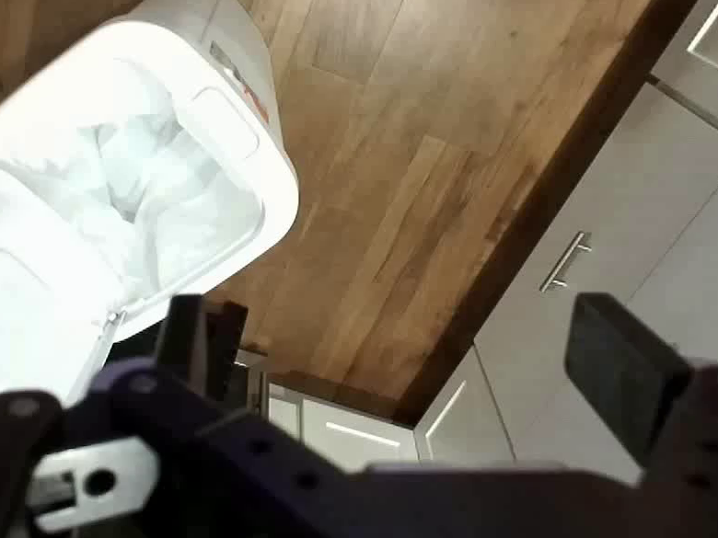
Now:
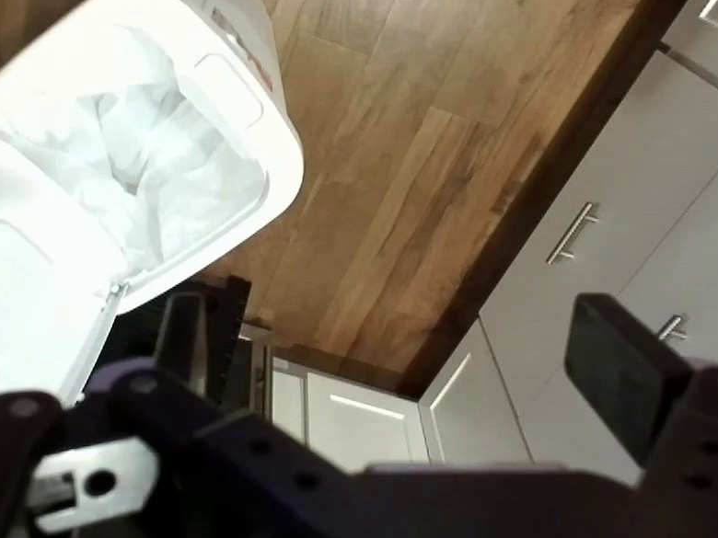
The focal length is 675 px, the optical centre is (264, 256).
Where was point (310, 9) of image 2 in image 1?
[307, 41]
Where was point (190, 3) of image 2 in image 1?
[188, 38]
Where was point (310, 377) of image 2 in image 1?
[306, 404]
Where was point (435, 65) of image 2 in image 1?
[430, 95]
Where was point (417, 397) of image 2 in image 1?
[413, 425]
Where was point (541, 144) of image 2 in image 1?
[535, 173]
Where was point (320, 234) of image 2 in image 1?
[317, 260]
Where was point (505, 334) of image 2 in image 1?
[500, 361]
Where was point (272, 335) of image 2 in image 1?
[269, 361]
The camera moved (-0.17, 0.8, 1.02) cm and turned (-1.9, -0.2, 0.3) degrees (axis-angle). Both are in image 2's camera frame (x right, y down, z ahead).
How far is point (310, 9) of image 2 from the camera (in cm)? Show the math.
Same point in image 1: (307, 41)
Lens distortion: small
Corrected for the turn = (307, 41) rotated by (1.9, 0.2, -0.3) degrees = (309, 16)
Disparity in y = 16 - 9 = 7 px, too small to triangulate
Estimated depth ≈ 119.5 cm
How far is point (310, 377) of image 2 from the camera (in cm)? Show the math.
Same point in image 1: (306, 404)
Lens distortion: small
Corrected for the turn = (306, 404) rotated by (1.9, 0.2, -0.3) degrees = (309, 381)
Disparity in y = 381 - 377 = 4 px, too small to triangulate
Estimated depth ≈ 159.1 cm
